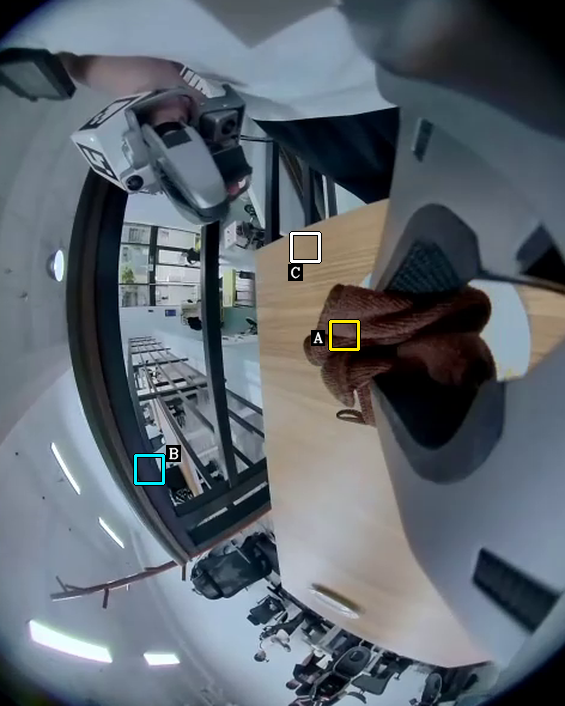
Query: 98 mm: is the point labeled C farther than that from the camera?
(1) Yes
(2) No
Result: (1) Yes
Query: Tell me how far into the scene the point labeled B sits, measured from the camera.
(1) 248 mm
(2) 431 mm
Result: (1) 248 mm
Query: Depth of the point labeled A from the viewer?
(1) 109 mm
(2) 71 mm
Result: (2) 71 mm
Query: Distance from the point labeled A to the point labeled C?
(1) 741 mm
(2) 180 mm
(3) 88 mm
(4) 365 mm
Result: (2) 180 mm
